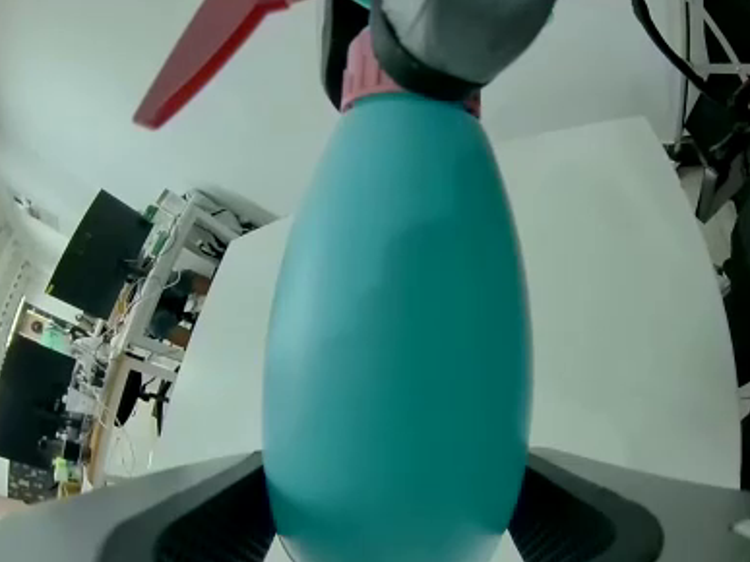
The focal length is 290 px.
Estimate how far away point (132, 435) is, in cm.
244.5
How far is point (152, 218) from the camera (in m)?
1.285
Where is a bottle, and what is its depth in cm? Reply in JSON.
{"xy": [400, 340], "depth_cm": 5.5}
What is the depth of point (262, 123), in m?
1.032
